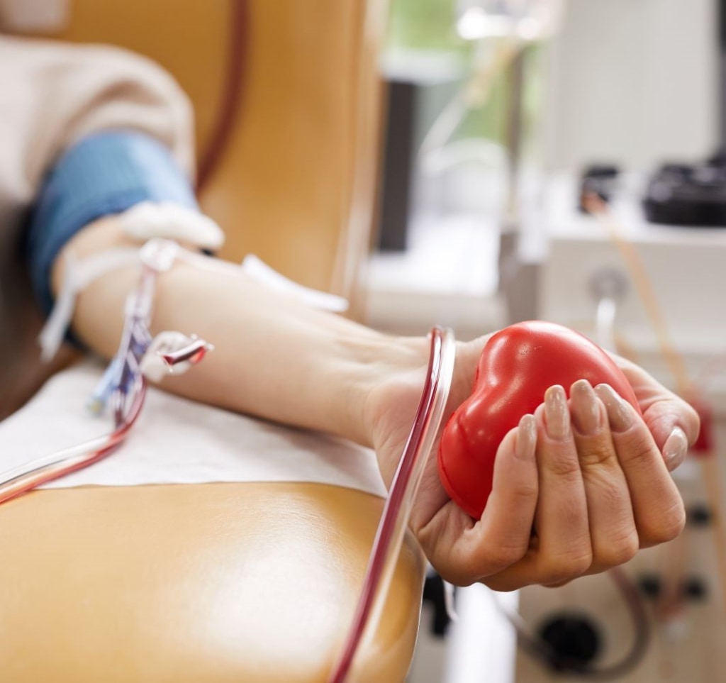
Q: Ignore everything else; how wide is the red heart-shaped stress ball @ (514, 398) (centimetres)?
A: Probably around 6.6 cm.
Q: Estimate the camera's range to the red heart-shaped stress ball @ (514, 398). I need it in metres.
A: 0.412 m from the camera.
